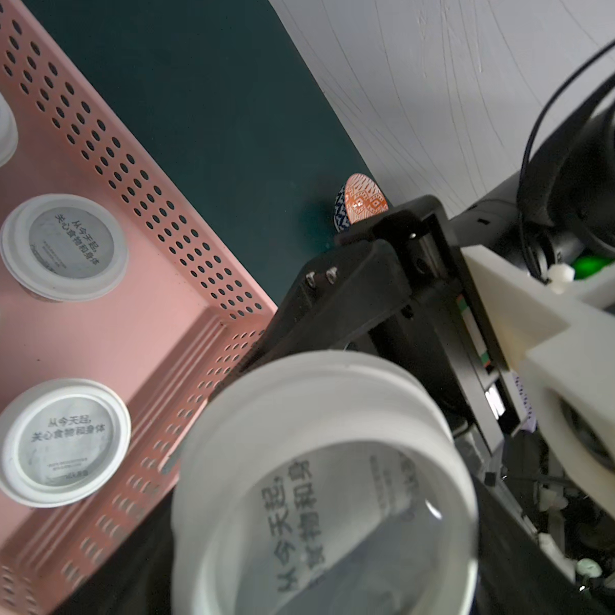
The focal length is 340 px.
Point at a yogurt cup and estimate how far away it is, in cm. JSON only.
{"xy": [63, 242], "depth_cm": 23.4}
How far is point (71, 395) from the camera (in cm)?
21.5
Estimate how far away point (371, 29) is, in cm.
55.9
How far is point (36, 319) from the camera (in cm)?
27.0
